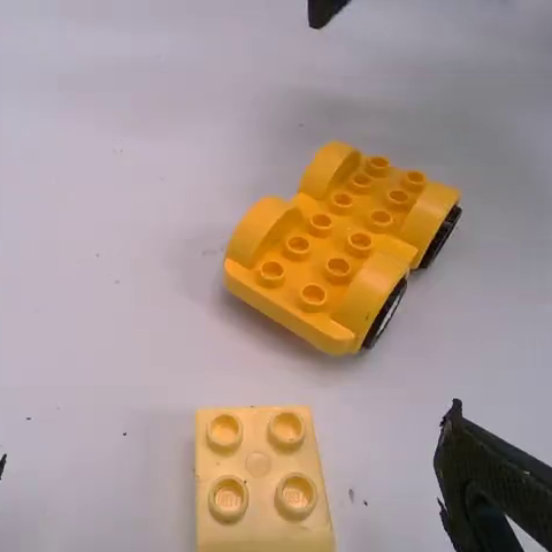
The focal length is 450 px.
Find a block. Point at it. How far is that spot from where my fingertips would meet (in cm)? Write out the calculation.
Where the fingertips would meet: at (216, 443), depth ≈ 9.5 cm
Block: at (262, 497), depth ≈ 10.9 cm
Forward = object depth - fingertip depth = 10.9 - 9.5 = 1.4 cm
Right of the fingertips ≈ 1.1 cm
Down from the fingertips ≈ 1.9 cm
Distance = √(forward² + right² + down²) = √(1.4² + 1.1² + 1.9²) = 2.6 cm
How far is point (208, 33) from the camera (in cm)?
33.7
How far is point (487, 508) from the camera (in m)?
0.081
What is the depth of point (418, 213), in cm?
16.4
